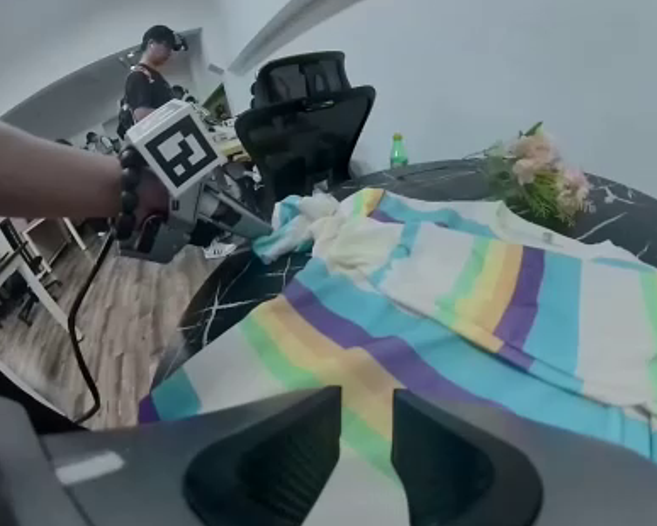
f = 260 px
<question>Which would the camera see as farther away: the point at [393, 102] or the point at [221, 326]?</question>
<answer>The point at [393, 102]</answer>
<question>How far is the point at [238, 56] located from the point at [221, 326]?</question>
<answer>3163 millimeters</answer>
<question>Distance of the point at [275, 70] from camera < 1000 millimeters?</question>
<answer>Yes</answer>
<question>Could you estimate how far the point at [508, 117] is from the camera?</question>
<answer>640 millimeters</answer>
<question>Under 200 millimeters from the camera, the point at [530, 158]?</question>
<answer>No</answer>
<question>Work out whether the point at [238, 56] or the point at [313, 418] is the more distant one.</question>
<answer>The point at [238, 56]</answer>
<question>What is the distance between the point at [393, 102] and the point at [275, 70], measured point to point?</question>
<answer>609 millimeters</answer>
